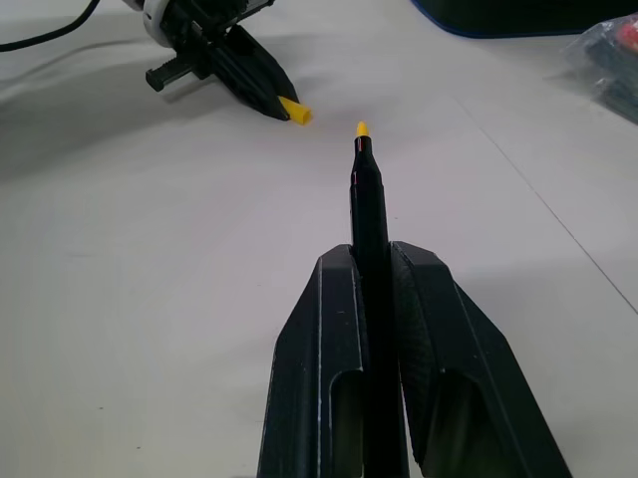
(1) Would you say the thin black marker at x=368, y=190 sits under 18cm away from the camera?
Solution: yes
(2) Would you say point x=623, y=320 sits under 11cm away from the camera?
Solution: no
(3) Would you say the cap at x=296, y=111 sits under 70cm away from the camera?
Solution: yes
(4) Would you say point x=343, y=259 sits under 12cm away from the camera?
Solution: yes
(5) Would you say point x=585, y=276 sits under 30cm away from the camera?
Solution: yes
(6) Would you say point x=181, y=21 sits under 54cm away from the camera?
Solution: yes
